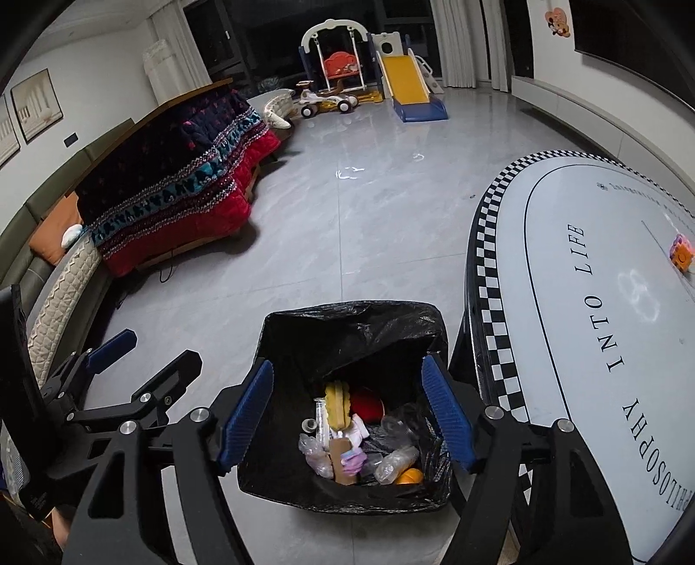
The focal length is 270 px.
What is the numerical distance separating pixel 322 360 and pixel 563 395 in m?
0.438

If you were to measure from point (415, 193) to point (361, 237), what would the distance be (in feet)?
1.081

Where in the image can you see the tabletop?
(608, 330)

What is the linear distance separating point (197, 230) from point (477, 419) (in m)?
1.102

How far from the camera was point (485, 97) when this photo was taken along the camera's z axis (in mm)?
2017

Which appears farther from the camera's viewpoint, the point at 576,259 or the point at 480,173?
the point at 480,173

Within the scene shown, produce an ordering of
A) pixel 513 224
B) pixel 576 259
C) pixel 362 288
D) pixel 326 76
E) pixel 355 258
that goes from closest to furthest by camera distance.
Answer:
pixel 576 259, pixel 513 224, pixel 362 288, pixel 355 258, pixel 326 76

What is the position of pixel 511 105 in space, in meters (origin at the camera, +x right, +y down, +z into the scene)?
(1.628, -1.875, 1.789)

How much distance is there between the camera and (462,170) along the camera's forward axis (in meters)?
1.062

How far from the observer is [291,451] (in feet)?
1.453

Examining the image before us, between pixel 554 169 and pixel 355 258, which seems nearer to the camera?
pixel 554 169

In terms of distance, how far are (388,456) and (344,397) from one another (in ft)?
0.519

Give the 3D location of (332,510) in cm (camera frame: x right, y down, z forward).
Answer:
(-2.1, 28.6, 26.7)

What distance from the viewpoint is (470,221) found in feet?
2.759

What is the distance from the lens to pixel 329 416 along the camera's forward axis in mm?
508

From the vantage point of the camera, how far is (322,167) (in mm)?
1328

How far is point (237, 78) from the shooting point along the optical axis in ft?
7.637

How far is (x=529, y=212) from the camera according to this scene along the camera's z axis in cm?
24.9
